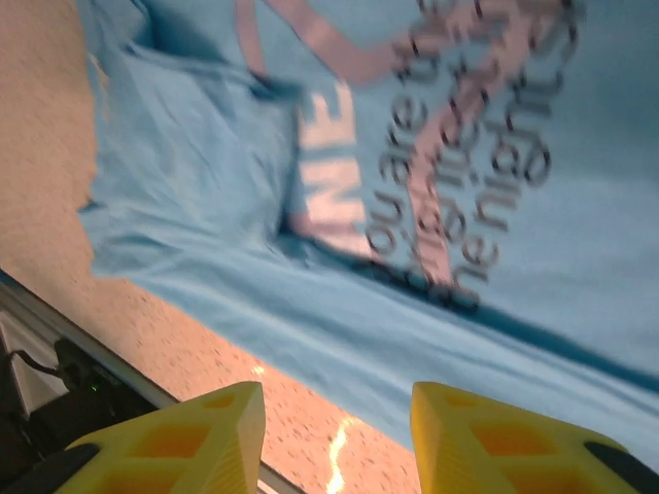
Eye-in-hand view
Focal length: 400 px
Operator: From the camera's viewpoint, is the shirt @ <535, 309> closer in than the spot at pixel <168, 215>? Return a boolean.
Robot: true
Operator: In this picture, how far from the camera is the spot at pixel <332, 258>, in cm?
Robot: 20.4
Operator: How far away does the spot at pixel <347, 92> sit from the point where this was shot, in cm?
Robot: 17.2
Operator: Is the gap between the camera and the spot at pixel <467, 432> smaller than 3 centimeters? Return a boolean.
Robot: false
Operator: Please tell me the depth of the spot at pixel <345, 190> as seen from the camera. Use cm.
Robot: 18.8
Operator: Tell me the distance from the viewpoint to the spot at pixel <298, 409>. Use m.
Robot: 0.259
